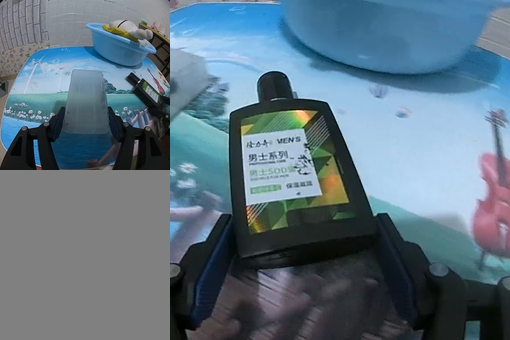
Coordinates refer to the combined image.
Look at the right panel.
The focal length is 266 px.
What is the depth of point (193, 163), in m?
0.153
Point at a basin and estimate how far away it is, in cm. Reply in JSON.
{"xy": [376, 26], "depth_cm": 15.2}
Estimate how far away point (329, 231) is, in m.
0.095
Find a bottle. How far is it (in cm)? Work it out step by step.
Location: (294, 176)
Edges: (230, 176), (351, 158)
Size in pixels = √((351 − 230)² + (176 − 158)²) = 122 px
Actual size ≈ 5.5 cm
Distance = focal length × actual size / size in pixels = 266 × 5.5 / 122 = 12.0 cm
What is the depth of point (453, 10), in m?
0.128
